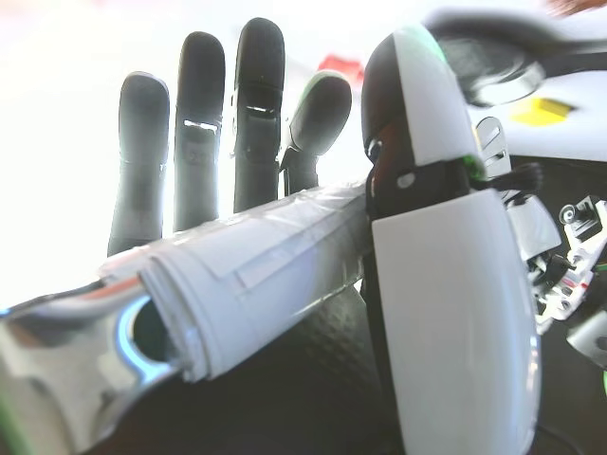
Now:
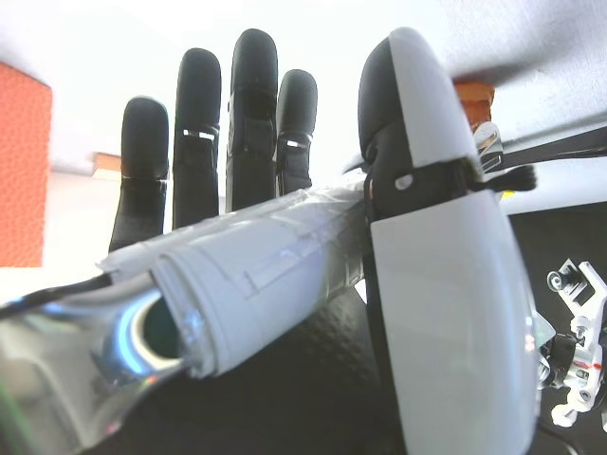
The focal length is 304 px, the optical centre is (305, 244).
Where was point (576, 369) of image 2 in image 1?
[563, 285]
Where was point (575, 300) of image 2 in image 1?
[578, 236]
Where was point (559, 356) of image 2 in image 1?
[551, 272]
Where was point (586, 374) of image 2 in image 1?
[570, 292]
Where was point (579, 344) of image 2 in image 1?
[571, 269]
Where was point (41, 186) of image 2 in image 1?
out of view
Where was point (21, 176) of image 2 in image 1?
out of view
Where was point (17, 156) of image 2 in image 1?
out of view
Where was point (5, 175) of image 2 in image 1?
out of view
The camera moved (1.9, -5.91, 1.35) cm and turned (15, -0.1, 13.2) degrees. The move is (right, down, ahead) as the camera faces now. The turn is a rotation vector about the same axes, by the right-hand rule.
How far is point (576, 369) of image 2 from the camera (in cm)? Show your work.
Match in image 1: (563, 285)
Lens distortion: too large to triangulate
Estimated depth: about 25.8 cm
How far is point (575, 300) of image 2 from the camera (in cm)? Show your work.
Match in image 1: (578, 236)
Lens distortion: too large to triangulate
Estimated depth: about 32.3 cm
